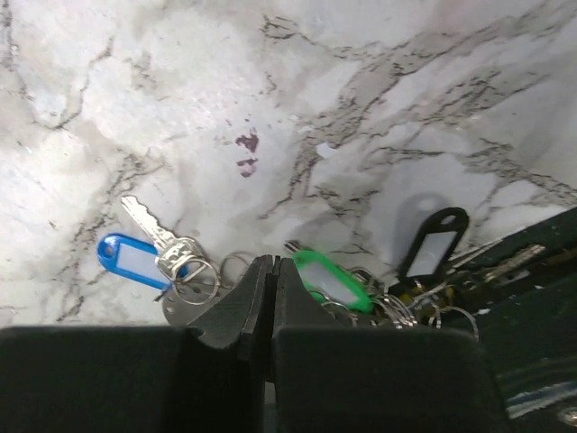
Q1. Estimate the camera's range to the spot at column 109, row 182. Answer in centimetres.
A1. 17.3 cm or so.

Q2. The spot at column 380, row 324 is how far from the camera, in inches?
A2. It's roughly 6.7 in from the lens.

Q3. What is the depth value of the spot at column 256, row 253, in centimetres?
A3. Somewhere near 17.6 cm.

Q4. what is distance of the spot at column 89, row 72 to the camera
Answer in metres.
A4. Estimated at 0.154 m.

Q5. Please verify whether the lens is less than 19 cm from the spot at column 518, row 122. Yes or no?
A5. Yes

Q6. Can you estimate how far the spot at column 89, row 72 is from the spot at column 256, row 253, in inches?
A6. About 4.4 in apart.

